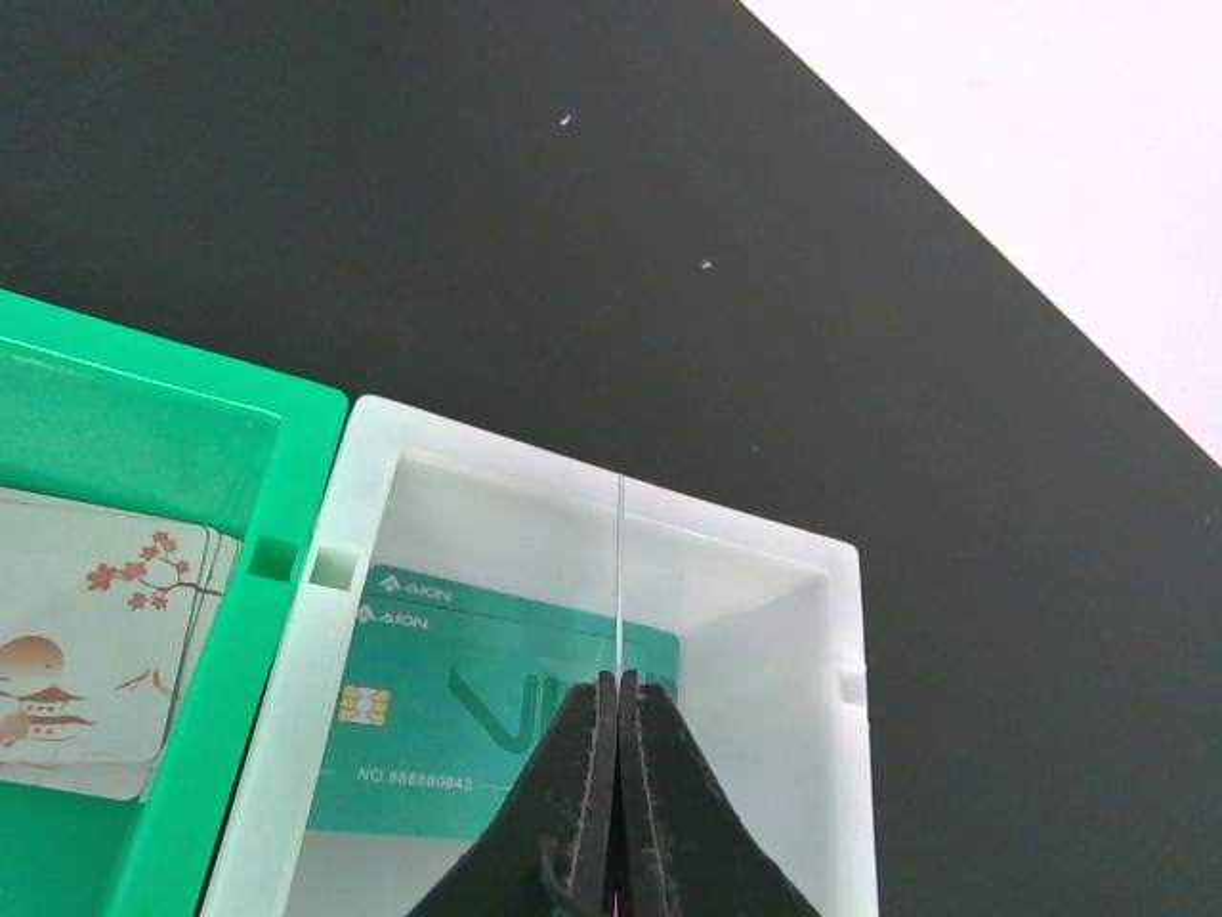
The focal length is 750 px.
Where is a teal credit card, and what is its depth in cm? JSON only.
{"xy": [461, 669], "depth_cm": 19.1}
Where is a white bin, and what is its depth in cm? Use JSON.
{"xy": [430, 495], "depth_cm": 15.7}
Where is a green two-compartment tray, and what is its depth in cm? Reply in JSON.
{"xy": [121, 419], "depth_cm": 13.9}
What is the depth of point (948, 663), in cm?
29.1
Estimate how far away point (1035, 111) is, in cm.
39.2
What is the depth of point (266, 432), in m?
0.139
